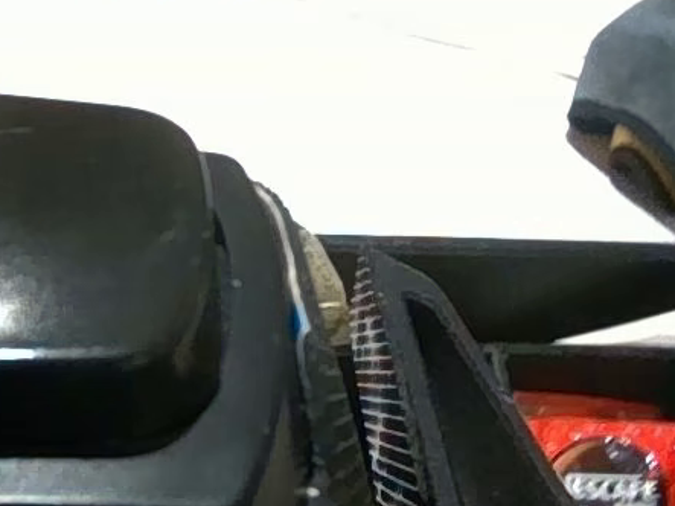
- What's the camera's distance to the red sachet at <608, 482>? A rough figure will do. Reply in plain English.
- It's about 338 mm away.
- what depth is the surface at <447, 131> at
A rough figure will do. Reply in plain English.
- I'd estimate 512 mm.
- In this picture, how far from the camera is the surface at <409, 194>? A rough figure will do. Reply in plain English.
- It's 476 mm away.
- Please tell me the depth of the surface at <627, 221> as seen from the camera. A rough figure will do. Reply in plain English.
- The camera is 497 mm from the surface at <627, 221>.
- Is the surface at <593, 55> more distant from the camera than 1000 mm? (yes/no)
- no
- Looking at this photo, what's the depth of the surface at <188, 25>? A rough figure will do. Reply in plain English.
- About 526 mm.
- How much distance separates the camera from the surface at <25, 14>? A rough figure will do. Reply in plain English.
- About 504 mm from the camera.
